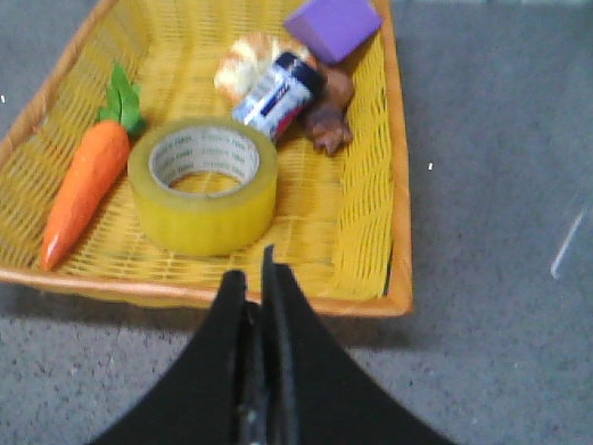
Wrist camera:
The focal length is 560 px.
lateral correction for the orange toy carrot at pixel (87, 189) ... left
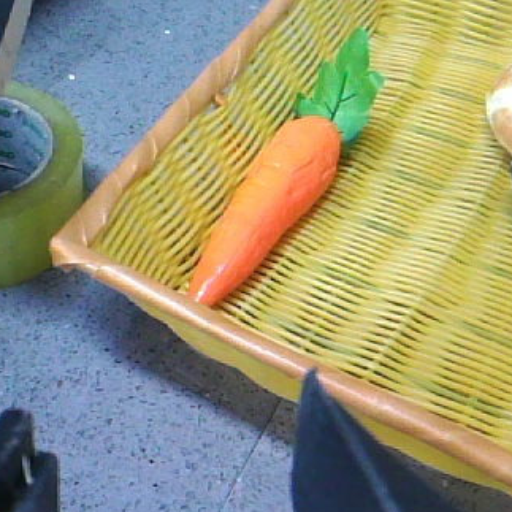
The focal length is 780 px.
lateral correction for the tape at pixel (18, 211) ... left
